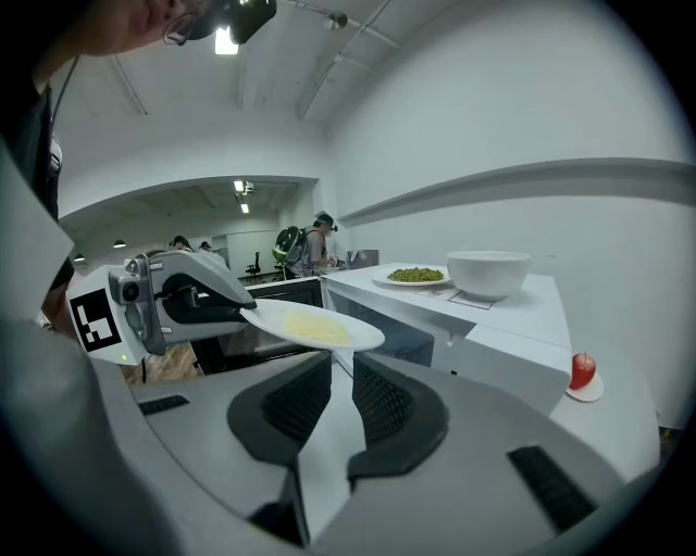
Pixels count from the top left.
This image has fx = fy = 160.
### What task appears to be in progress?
Someone seems to be using a hand-held gripper to move a plate of pale yellow food.

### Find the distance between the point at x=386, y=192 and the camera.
About 150 cm

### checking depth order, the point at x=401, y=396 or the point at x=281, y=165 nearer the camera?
The point at x=401, y=396

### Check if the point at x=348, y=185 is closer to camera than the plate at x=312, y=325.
No

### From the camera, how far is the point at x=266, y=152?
About 188 cm

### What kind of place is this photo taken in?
It is an indoor room with plain white walls and ceiling lights.

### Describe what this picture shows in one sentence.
A fisheye view shows gripper jaws in front, another gripper holding a white plate of pale yellow food, and a white surface with a bowl and a plate of green food, with people in the background.

